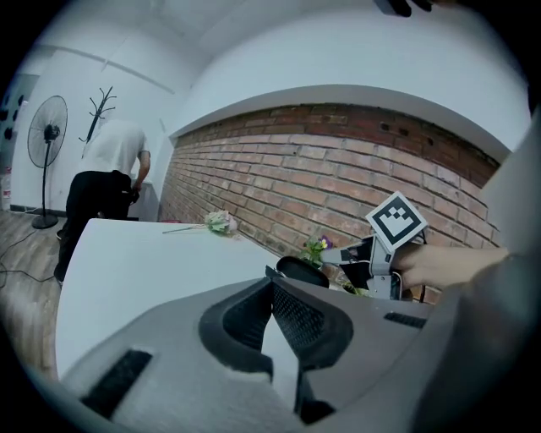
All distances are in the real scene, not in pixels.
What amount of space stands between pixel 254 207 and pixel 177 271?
426 millimetres

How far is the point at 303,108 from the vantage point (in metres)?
0.511

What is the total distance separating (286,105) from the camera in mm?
564

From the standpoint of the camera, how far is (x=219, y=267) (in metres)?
0.316

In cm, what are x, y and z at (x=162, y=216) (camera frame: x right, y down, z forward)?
(-149.2, 1.9, 145.6)

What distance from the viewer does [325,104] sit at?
0.449 meters

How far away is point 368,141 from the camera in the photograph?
1.197ft

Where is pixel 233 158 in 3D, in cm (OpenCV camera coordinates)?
(-22.7, -35.2, 73.0)

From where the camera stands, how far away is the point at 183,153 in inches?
50.58

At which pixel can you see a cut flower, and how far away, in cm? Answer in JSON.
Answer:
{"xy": [221, 221], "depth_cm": 52.3}

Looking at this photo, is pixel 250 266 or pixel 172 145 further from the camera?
pixel 172 145

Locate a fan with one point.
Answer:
(50, 140)

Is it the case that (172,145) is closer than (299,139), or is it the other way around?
(299,139)

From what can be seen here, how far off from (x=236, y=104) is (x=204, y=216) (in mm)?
747

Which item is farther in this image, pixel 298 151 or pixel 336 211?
pixel 298 151

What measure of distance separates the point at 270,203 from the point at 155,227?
18.17 inches

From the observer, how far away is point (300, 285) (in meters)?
0.093

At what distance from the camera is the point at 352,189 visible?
1.291 ft

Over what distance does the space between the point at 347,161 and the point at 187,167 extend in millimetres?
1371

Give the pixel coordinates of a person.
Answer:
(107, 191)
